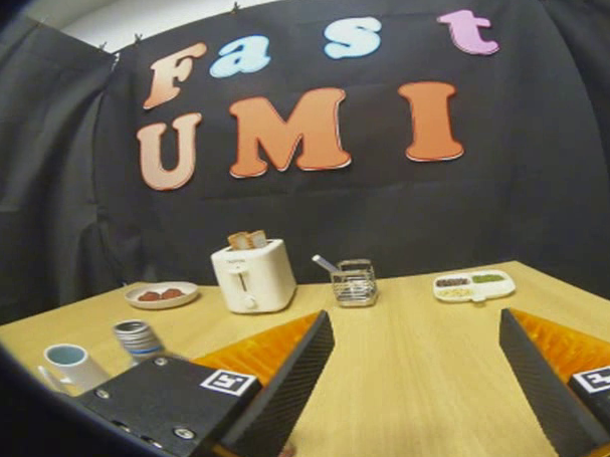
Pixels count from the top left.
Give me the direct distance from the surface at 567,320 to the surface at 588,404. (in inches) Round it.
Close to 17 in.
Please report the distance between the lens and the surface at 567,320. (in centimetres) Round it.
It's about 33 cm away.
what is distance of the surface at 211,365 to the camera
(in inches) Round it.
I'd estimate 4 in.
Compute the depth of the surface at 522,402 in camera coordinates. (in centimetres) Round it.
That's 21 cm.
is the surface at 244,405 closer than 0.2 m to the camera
Yes
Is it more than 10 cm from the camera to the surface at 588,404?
No
